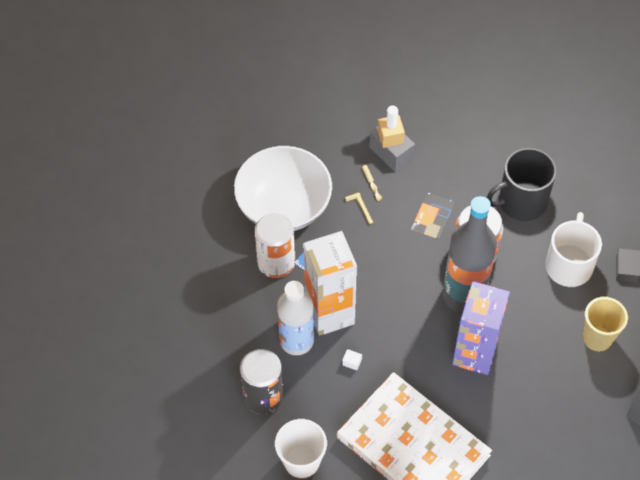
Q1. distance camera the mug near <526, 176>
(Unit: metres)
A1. 2.49

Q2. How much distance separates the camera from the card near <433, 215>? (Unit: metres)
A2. 2.47

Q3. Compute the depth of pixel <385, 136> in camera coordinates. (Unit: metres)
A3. 2.45

